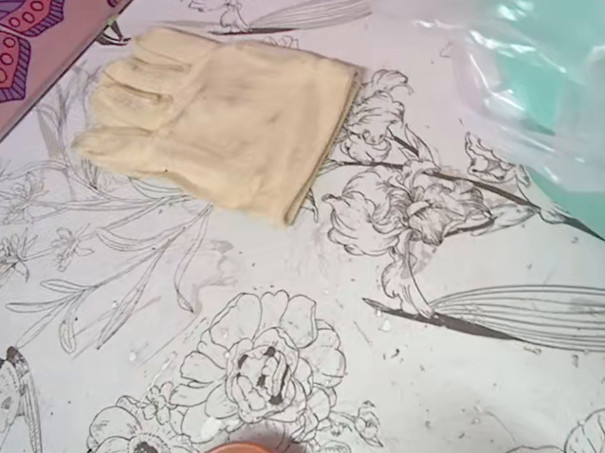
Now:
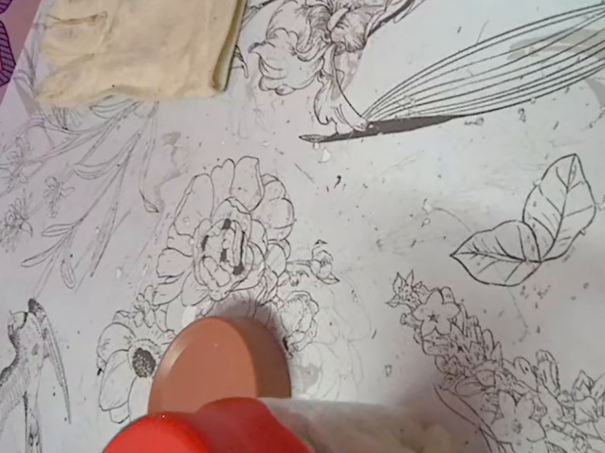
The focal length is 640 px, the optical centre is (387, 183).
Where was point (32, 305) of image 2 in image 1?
[12, 354]
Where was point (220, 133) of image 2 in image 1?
[278, 262]
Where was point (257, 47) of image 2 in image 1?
[332, 199]
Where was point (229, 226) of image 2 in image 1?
[272, 354]
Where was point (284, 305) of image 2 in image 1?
[321, 451]
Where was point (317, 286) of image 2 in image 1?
[359, 443]
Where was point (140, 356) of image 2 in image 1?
[144, 451]
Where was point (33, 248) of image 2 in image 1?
[26, 294]
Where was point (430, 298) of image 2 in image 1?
out of view
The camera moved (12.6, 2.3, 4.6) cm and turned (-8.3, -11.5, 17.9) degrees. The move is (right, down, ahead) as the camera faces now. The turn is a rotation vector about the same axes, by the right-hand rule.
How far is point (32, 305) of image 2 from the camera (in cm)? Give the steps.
In image 1: (12, 354)
Lens distortion: small, but non-square pixels can throw off triangulation
Depth ≈ 46.5 cm
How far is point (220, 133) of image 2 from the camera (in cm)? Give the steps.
In image 1: (278, 262)
Lens distortion: small
Corrected for the turn = (278, 262) rotated by (8.3, 11.5, -17.9) degrees = (421, 179)
Disparity in x = 421 − 220 = 201 px
Pixels from centre = 421 − 387 = 34 px
Depth = (focal length × move right − pixels from centre × move ahead) ÷ disparity = (640 × 12.6 − 34 × 4.6) ÷ 201 = (8064 − 156.4) ÷ 201 = 7907.6 ÷ 201 = 39.3 cm
